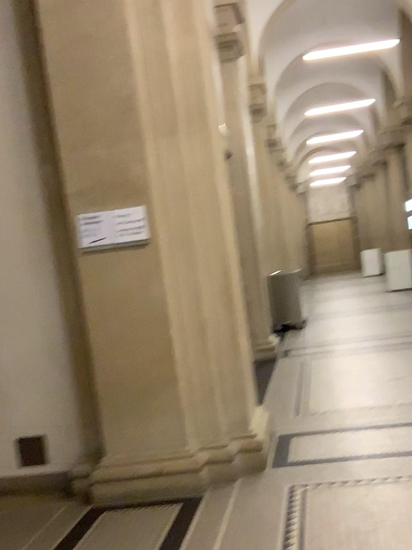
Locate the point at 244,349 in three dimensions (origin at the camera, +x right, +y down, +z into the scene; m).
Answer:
(0.27, 0.53, 4.79)

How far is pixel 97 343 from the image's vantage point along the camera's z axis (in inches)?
170

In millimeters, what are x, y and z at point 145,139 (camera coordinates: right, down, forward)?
(-372, -835, 4296)

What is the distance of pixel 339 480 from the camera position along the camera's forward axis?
4.06 metres

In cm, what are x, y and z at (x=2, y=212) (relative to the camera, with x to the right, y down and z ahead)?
(-136, -41, 468)

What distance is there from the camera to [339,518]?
347 cm

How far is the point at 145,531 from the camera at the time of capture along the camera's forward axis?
12.1 ft

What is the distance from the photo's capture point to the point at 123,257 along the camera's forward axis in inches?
167

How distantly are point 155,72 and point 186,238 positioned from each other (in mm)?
1053

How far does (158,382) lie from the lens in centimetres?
429

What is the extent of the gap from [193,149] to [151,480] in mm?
2146

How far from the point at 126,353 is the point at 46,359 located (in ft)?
2.36

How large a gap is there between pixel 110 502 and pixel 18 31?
306 centimetres

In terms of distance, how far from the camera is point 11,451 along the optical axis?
475 cm

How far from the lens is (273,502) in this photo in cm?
384

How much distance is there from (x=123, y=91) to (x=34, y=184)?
0.90 m

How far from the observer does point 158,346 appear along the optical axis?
427cm
